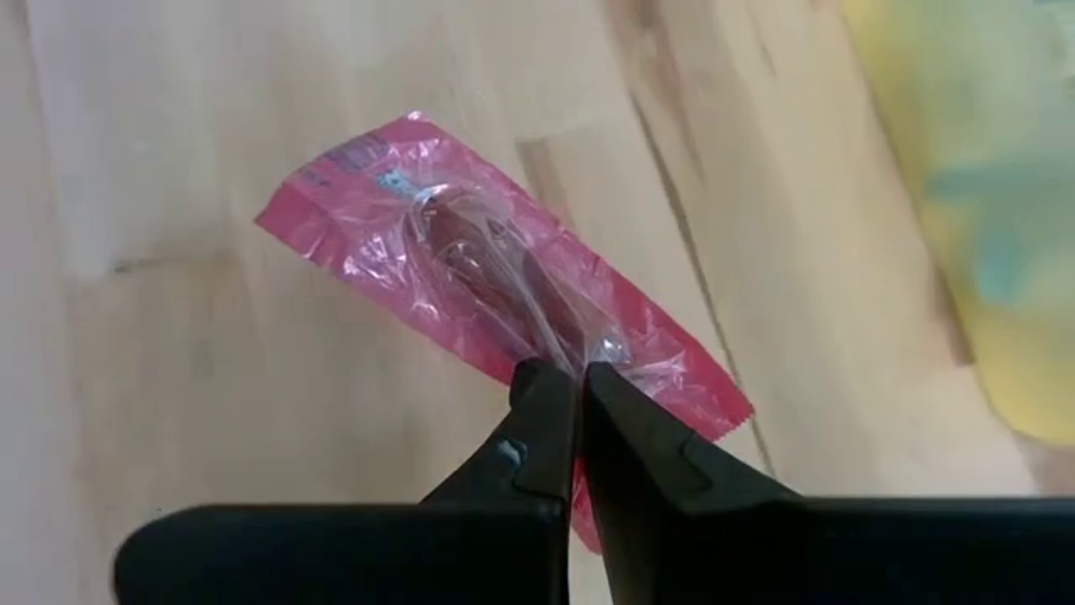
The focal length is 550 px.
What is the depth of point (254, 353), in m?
0.150
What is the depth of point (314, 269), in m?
0.157
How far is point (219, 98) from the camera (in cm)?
16.3
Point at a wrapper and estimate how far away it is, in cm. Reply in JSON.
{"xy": [400, 212], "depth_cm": 11.7}
